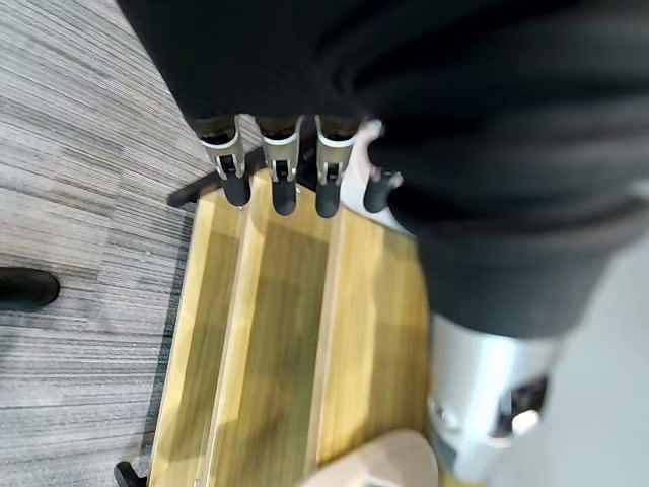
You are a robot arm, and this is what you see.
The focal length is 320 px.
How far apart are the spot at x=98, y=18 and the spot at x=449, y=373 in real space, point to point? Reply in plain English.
The Euclidean distance from the spot at x=98, y=18 to the spot at x=449, y=373 measures 0.779m.
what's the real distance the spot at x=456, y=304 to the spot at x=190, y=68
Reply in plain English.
The vector from the spot at x=456, y=304 to the spot at x=190, y=68 has a length of 0.072m.
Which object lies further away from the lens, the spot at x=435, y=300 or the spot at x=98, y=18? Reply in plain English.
Between the spot at x=435, y=300 and the spot at x=98, y=18, the greater distance from the camera belongs to the spot at x=98, y=18.
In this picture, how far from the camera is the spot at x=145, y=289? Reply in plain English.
From the lens, the spot at x=145, y=289 is about 0.587m away.
